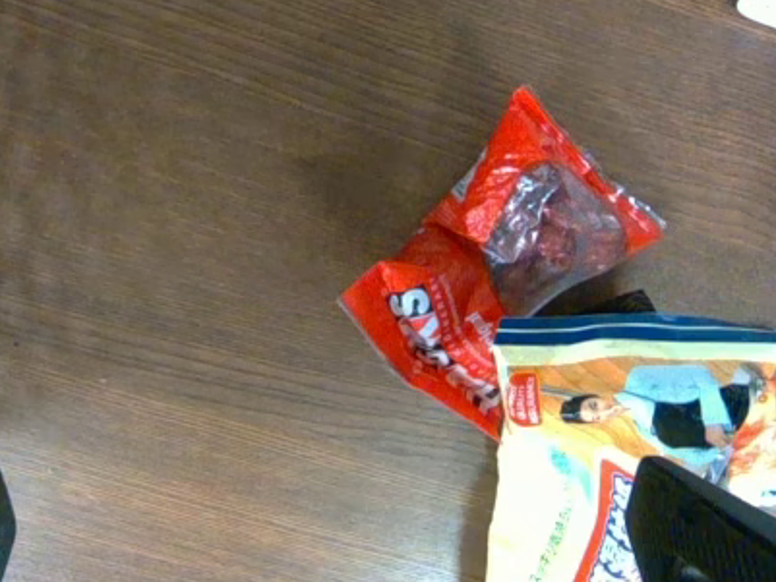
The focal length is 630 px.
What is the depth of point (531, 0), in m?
0.325
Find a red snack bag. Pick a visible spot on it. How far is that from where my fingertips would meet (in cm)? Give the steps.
Where the fingertips would meet: at (318, 496), depth ≈ 9.5 cm
Red snack bag: at (537, 225), depth ≈ 30.8 cm
Forward = object depth - fingertip depth = 30.8 - 9.5 = 21.3 cm
Right of the fingertips ≈ 10.5 cm
Down from the fingertips ≈ -5.8 cm
Straight-line distance = √(forward² + right² + down²) = √(21.3² + 10.5² + (-5.8)²) = 24.4 cm
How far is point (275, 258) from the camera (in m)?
0.342
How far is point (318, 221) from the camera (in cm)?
34.0
